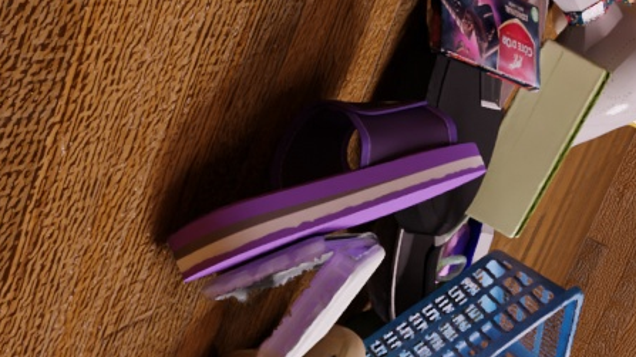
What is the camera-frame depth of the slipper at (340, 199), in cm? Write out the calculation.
Edge pixels: (170, 251), (476, 145)
Physical span parallel to the image plane ≈ 21.3 cm
Apparent span = √((476 − 170)² + (251 − 145)²) = 324 px
Focal length ≈ 1310 px
Distance = focal length × physical span ÷ apparent span = 1310 × 21.3 ÷ 324 = 86.1 cm
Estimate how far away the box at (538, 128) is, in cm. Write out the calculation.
Edge pixels: (582, 56), (485, 224)
Physical span parallel to the image plane ≈ 18.8 cm
Apparent span = √((582 − 485)² + (224 − 56)²) = 194 px
Distance = focal length × physical span ÷ apparent span = 1310 × 18.8 ÷ 194 = 126.9 cm
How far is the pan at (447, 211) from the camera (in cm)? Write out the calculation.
Edge pixels: (447, 54), (393, 318)
Physical span parallel to the image plane ≈ 24.0 cm
Apparent span = √((447 − 393)² + (318 − 54)²) = 269 px
Distance = focal length × physical span ÷ apparent span = 1310 × 24.0 ÷ 269 = 116.9 cm
